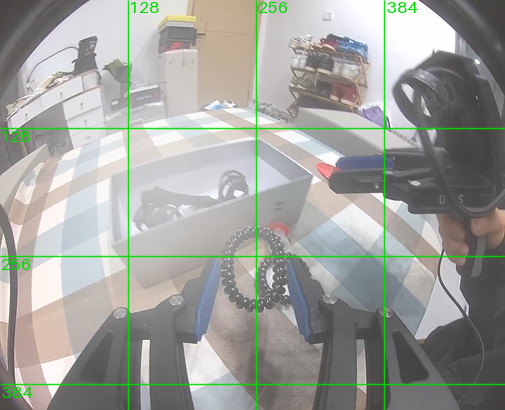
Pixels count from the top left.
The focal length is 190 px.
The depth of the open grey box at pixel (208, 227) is 142mm.
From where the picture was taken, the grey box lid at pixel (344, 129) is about 403mm away.
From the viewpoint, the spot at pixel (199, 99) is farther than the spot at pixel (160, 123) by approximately 1389mm.
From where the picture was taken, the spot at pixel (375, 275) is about 174mm away.
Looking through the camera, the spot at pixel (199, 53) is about 1442mm away.
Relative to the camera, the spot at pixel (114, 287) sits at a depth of 137mm.
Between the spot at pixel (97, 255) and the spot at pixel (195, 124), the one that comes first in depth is the spot at pixel (97, 255).
